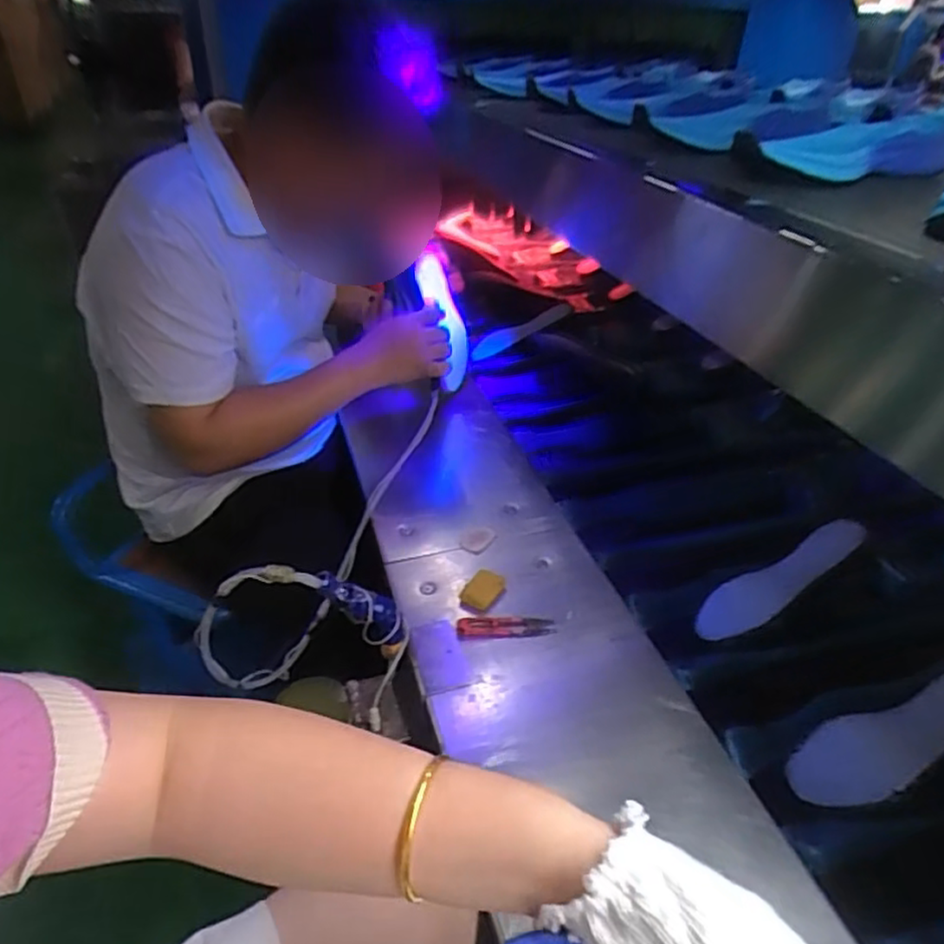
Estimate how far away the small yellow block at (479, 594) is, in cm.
73.9
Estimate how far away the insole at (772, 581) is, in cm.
77.5
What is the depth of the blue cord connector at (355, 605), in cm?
63.3
